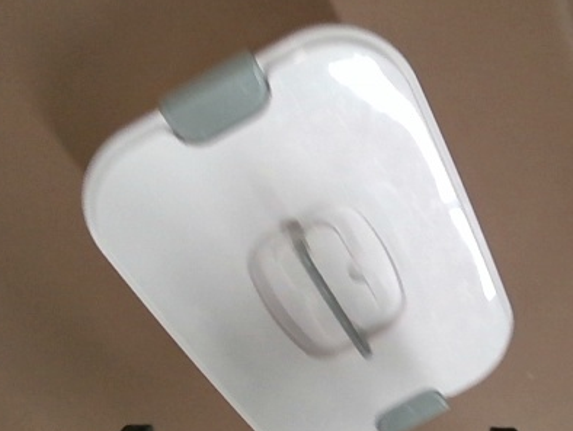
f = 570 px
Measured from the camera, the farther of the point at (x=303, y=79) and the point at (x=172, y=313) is the point at (x=172, y=313).
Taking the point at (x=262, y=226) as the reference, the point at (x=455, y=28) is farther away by 11.3 cm.
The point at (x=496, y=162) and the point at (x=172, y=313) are 35.4 cm apart.
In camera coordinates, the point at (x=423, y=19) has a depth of 49.7 cm.
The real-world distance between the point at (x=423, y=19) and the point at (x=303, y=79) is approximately 20.2 cm.
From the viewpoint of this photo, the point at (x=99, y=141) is 50.8 cm away.
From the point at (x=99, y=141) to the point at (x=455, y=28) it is 32.9 cm.
